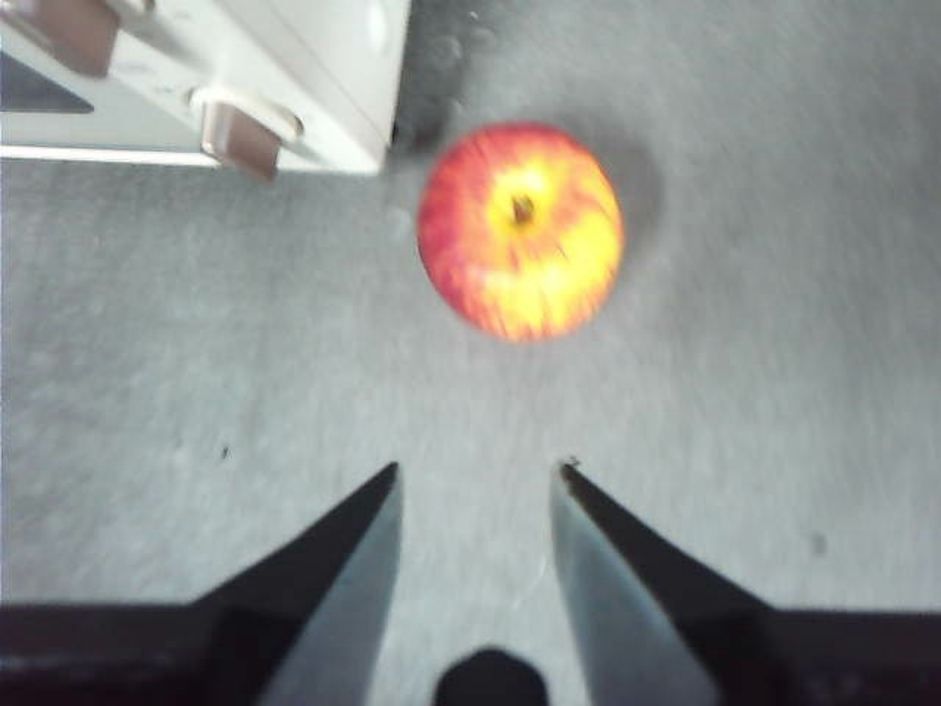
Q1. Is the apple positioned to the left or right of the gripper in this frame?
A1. Right

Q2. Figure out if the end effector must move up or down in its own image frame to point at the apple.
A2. Up

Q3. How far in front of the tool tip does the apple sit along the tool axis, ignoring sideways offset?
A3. Approximately 10.8 cm

